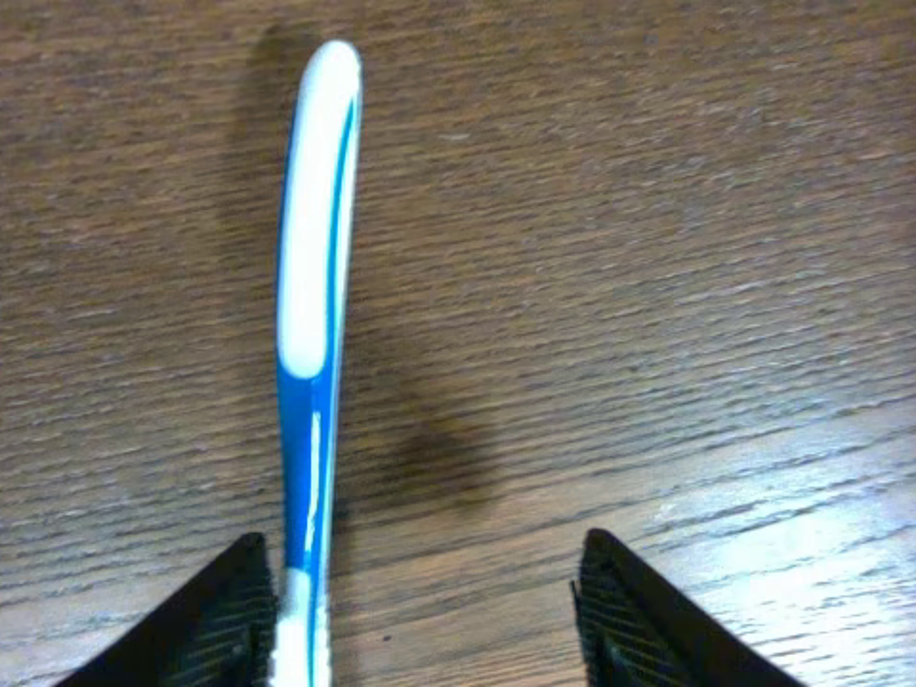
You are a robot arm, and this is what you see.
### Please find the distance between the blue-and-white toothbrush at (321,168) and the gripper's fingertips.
62mm

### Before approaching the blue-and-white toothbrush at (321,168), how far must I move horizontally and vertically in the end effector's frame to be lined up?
left by 15mm and up by 55mm

